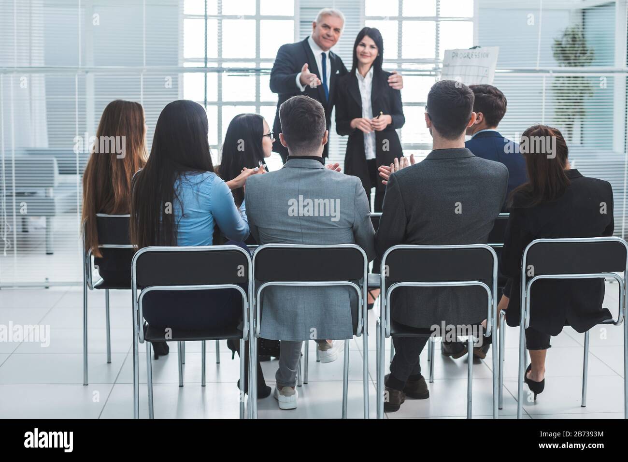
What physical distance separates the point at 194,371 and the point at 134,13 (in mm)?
2766

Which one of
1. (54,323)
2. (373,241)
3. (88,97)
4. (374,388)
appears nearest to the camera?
(373,241)

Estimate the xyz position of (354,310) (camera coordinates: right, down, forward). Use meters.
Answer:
(0.15, 0.29, 2.51)

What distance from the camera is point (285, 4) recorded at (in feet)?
16.4

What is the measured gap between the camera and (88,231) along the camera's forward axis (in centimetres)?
308

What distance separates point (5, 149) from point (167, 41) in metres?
1.38

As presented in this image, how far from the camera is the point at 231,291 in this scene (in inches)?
99.5

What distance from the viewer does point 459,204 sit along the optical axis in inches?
96.7

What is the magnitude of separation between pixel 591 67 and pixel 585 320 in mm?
2940

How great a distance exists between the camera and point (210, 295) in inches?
97.7

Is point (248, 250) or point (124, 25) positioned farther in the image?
point (124, 25)

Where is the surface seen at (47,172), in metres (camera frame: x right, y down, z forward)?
(-1.92, -0.42, 4.90)

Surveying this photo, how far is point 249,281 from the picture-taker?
7.68 feet

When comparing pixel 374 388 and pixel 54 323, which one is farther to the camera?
pixel 54 323

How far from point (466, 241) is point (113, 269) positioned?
5.41 ft

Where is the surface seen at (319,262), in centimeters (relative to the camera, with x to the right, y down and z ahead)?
(2, 11, 230)

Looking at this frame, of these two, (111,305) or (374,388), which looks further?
(111,305)

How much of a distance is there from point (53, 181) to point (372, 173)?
92.6 inches

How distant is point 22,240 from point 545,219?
378 cm

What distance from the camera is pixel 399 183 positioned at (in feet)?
8.10

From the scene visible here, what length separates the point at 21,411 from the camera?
283 centimetres

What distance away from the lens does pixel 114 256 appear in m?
3.17

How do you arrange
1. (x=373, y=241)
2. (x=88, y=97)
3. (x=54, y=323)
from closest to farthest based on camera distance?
(x=373, y=241), (x=54, y=323), (x=88, y=97)
